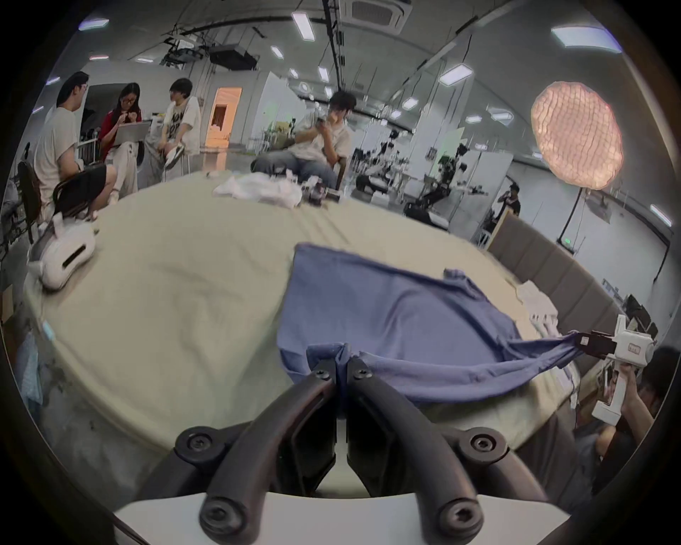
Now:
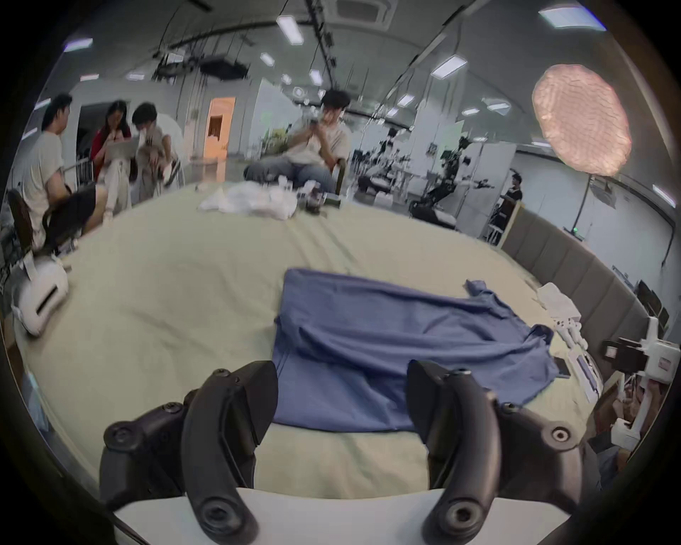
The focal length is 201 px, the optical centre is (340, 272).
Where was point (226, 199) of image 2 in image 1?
[239, 186]
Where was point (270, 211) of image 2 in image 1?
[279, 199]
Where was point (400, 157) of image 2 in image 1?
[400, 159]
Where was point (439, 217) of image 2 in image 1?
[433, 219]
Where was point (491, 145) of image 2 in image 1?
[488, 153]
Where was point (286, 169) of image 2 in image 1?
[291, 163]
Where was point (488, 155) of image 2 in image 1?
[485, 163]
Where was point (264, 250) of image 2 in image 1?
[276, 229]
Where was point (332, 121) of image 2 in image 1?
[338, 121]
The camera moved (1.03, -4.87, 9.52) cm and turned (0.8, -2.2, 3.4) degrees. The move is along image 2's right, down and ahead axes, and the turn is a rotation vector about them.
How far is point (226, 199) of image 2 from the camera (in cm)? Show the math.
In image 1: (239, 186)
Lens distortion: too large to triangulate
Estimated depth: about 60.2 cm
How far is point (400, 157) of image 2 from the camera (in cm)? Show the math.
In image 1: (400, 159)
Lens distortion: too large to triangulate
Estimated depth: about 356.3 cm
